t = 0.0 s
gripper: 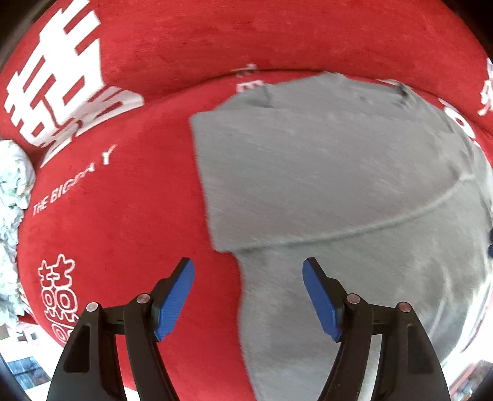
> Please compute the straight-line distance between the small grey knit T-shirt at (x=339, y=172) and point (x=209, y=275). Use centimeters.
approximately 15.8 cm
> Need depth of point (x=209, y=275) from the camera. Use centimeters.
approximately 16.8 cm
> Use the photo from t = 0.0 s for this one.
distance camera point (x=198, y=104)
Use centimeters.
approximately 22.8 cm
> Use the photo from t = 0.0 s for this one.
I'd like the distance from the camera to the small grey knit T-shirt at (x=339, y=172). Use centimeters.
approximately 16.8 cm
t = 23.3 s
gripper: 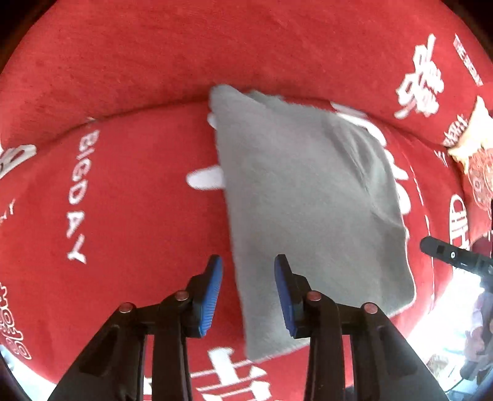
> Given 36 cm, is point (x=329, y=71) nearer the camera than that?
yes
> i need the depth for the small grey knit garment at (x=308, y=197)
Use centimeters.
approximately 17.3 cm
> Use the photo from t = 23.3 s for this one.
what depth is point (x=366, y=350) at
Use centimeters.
approximately 4.8 cm
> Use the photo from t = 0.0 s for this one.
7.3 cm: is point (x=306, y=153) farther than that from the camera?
yes
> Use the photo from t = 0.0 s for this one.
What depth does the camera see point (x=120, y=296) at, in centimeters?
approximately 17.1 cm
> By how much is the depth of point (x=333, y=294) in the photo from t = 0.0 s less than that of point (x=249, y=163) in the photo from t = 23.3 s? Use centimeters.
10.6 cm
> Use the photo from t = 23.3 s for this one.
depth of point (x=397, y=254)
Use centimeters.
approximately 16.2 cm
